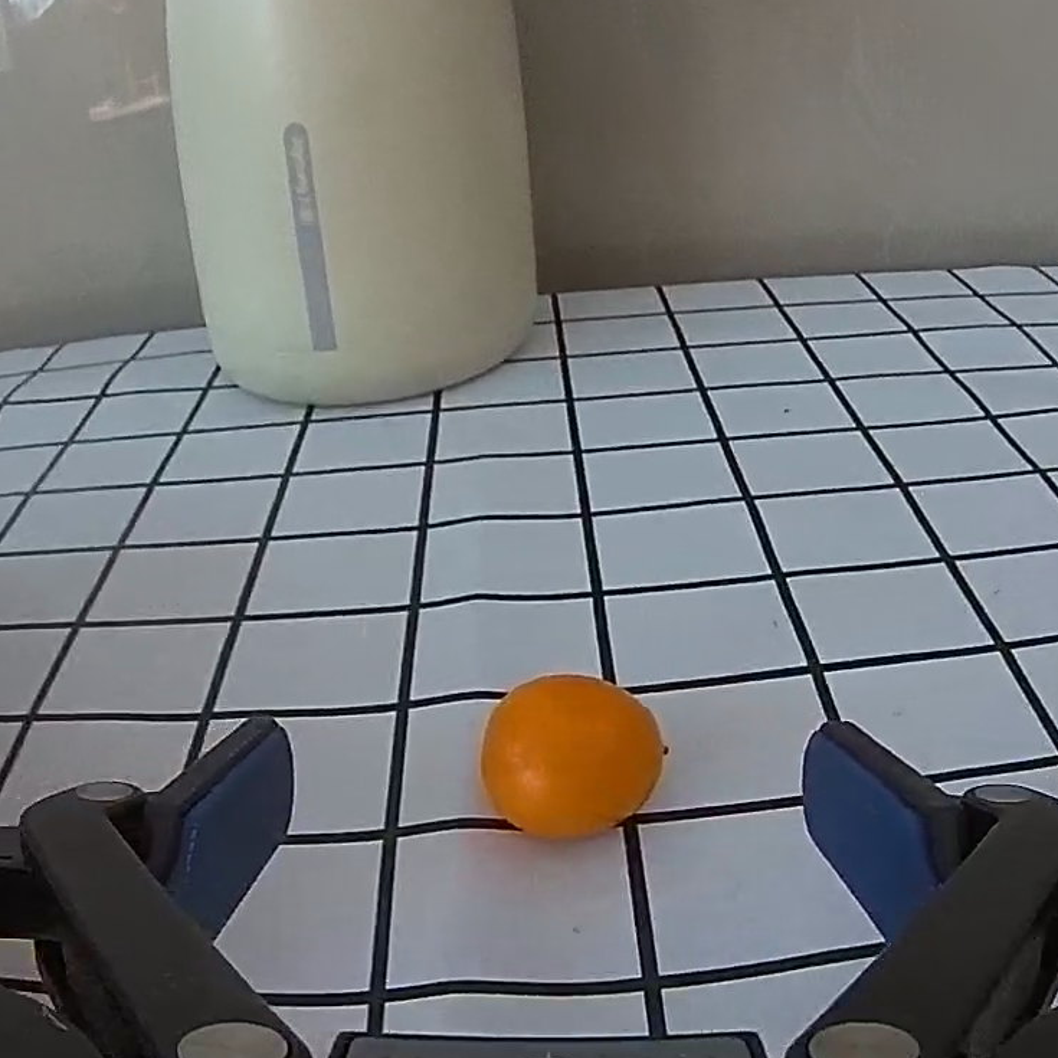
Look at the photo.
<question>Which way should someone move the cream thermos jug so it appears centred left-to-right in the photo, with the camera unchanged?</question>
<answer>Right.</answer>
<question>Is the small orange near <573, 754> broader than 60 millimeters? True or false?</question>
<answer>False.</answer>
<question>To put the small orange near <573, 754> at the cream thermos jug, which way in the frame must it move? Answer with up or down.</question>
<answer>Up.</answer>
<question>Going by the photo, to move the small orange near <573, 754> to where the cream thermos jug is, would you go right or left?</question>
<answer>Left.</answer>
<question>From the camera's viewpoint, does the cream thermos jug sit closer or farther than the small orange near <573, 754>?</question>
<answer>Farther.</answer>
